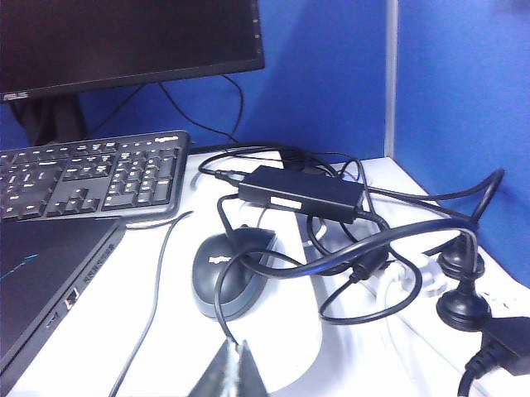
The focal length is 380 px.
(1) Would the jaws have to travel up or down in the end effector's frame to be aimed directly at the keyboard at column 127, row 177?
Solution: Down.
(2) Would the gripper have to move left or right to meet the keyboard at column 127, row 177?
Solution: Left.
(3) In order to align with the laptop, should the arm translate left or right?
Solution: Left.
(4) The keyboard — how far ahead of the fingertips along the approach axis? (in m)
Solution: 0.334 metres.
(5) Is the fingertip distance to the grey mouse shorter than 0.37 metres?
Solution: Yes.
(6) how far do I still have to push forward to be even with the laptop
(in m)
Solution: 0.181 metres.
